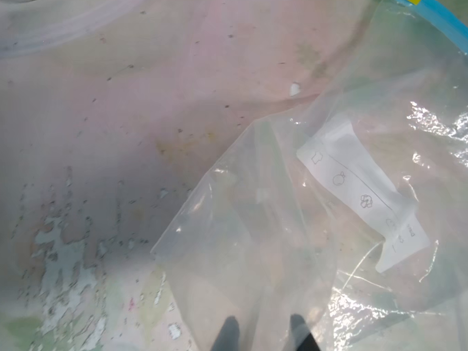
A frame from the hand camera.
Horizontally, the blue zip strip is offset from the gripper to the right.
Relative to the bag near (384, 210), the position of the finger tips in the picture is lower.
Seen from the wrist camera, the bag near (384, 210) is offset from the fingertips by 98 mm to the right.
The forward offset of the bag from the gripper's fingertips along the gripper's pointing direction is 98 mm.
